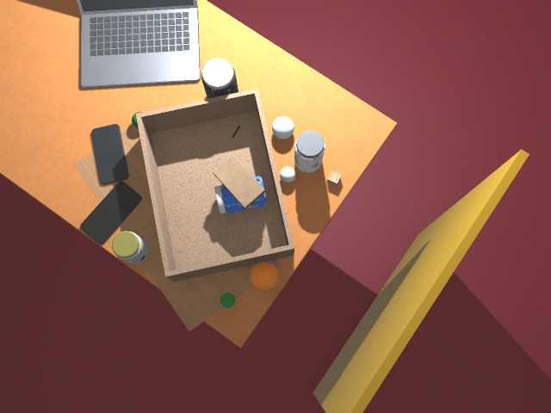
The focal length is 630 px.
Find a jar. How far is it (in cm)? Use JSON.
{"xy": [309, 151], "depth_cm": 147.6}
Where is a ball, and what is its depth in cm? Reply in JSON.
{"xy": [227, 300], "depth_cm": 149.7}
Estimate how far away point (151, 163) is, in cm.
151.5
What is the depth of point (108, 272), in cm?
240.0
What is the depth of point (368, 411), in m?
2.281
